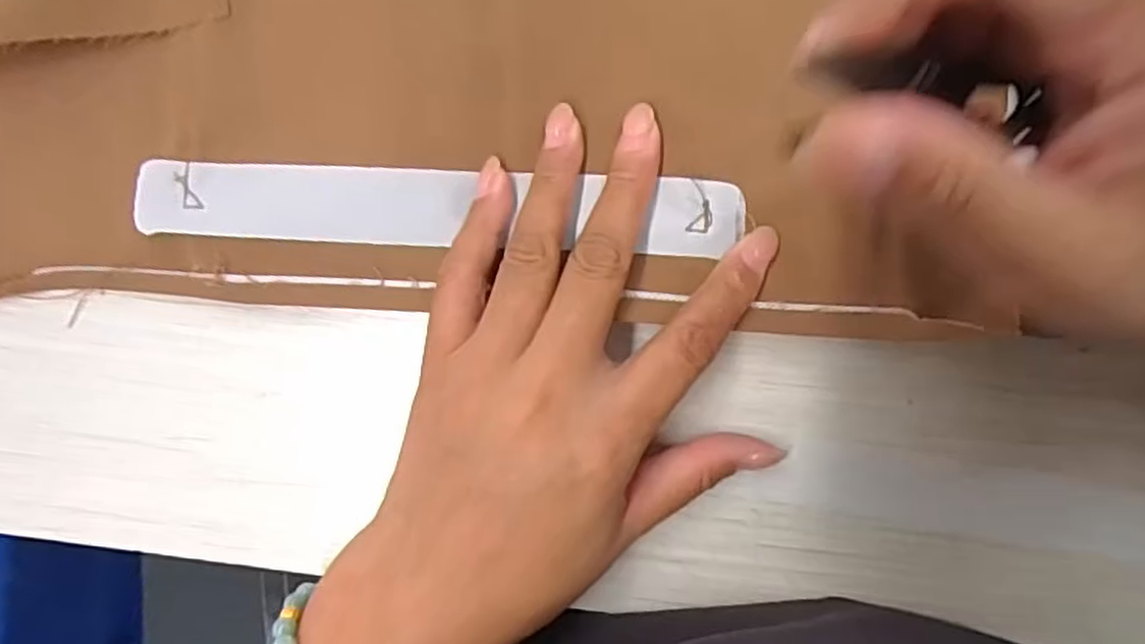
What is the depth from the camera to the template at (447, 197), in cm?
24.4
